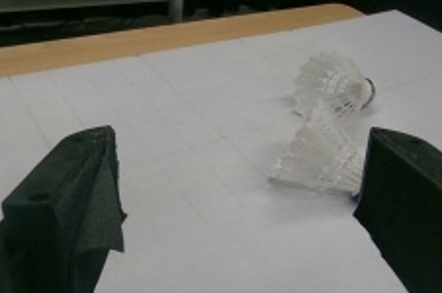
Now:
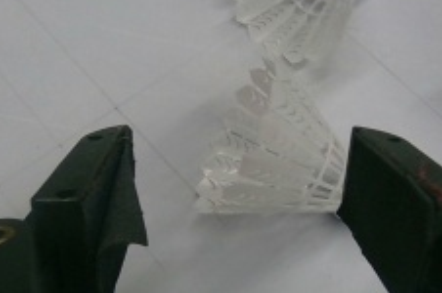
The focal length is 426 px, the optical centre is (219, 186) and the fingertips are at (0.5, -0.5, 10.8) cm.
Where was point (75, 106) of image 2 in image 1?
[200, 133]
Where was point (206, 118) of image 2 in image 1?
[276, 149]
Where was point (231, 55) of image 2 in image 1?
[292, 126]
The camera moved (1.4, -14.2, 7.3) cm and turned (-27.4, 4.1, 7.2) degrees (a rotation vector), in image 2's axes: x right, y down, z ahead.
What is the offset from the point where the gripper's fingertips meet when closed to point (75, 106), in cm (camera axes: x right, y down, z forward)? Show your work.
In image 1: (200, 133)
Lens distortion: small
Corrected for the turn = (200, 133) rotated by (27.4, -4.1, -7.2) degrees = (139, -102)
Disparity in y = -102 - 106 = -208 px
Pixels from centre = -102 - 186 = -288 px
Depth = (focal length * move down - pixels from centre * move ahead) / disparity = (426 * (-14.2) - (-288) * 7.3) / (-208) = (-6049.2 - (-2102.4)) / (-208) = -3946.8 / (-208) = 19.0 cm
Right of the camera = (x - centre x) * depth / focal length = (75 - 219) * 19.0 / 426 = -6.4 cm
Down from the camera = (y - centre y) * depth / focal length = (106 - 186) * 19.0 / 426 = -3.6 cm
Offset = (right, down, depth) - fingertips = (-6.4, -3.6, 19.0) - (0.5, -0.5, 10.8) = (-6.9, -3.1, 8.2) cm
Between the fingers? no
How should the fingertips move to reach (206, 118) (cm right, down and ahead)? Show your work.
In image 1: (276, 149)
Lens distortion: small
Corrected for the turn = (276, 149) rotated by (27.4, -4.1, -7.2) degrees = (232, -89)
Disparity in y = -89 - 118 = -207 px
Pixels from centre = -89 - 186 = -275 px
Depth = (focal length * move down - pixels from centre * move ahead) / disparity = (426 * (-14.2) - (-275) * 7.3) / (-207) = (-6049.2 - (-2007.5)) / (-207) = -4041.7 / (-207) = 19.5 cm
Right of the camera = (x - centre x) * depth / focal length = (206 - 219) * 19.5 / 426 = -0.6 cm
Down from the camera = (y - centre y) * depth / focal length = (118 - 186) * 19.5 / 426 = -3.1 cm
Offset = (right, down, depth) - fingertips = (-0.6, -3.1, 19.5) - (0.5, -0.5, 10.8) = (-1.1, -2.6, 8.7) cm
Between the fingers? no
